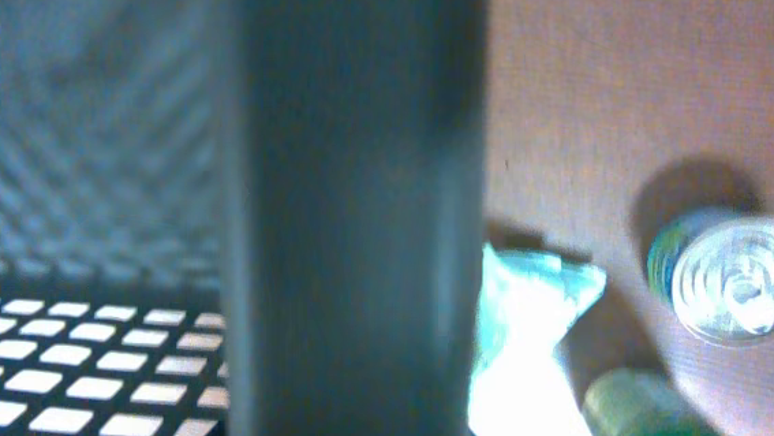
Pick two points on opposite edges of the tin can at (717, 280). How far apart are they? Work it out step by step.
Physical size ≈ 8.1 cm
Endpoints: (717, 208), (717, 343)
Apparent size = 343 - 208 = 135 px
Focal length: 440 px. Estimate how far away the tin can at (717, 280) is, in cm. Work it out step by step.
Depth = focal length · physical size / apparent size = 440 · 8.1 / 135 = 26.4 cm
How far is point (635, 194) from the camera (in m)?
0.283
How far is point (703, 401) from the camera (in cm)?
30.0
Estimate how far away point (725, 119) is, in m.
0.268
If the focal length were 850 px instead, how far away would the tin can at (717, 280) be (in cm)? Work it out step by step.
Depth = focal length · physical size / apparent size = 850 · 8.1 / 135 = 51.0 cm
